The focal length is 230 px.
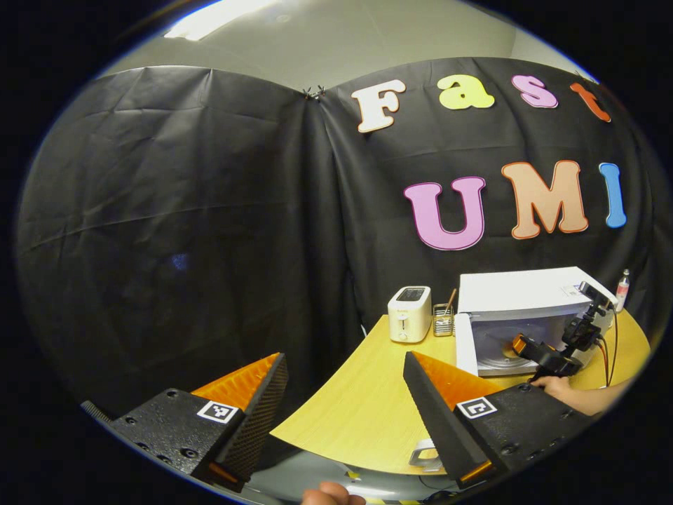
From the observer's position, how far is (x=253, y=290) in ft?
2.099

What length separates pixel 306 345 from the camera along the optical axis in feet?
2.533

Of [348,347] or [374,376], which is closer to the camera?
[374,376]

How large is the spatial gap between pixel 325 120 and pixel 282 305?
41.73 inches

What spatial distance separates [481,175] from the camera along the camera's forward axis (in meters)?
0.647

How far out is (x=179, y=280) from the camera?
460mm

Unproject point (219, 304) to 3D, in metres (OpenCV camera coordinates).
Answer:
(-0.324, 0.159, 0.546)

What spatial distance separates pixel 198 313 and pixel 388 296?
76.7 centimetres

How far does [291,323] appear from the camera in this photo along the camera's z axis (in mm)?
736

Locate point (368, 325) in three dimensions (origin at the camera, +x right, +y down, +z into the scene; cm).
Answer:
(15.4, 40.4, 102.8)

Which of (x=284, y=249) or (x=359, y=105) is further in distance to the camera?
(x=359, y=105)

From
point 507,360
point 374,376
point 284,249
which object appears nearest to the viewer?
point 507,360

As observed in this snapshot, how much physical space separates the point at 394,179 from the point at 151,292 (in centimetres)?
94.0

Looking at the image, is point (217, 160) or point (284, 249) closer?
point (217, 160)

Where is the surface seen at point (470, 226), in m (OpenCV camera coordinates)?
(0.490, -0.109, 0.712)

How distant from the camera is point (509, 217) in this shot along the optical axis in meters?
0.615

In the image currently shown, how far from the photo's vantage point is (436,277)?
0.824m

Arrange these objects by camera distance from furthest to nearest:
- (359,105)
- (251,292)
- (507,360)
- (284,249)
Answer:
1. (359,105)
2. (284,249)
3. (251,292)
4. (507,360)

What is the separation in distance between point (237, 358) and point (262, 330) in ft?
0.440

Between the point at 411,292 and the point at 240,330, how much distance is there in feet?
1.900

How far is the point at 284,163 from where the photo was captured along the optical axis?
79.1 centimetres

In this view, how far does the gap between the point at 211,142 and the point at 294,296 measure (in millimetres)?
649

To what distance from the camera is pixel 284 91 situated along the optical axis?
807 millimetres
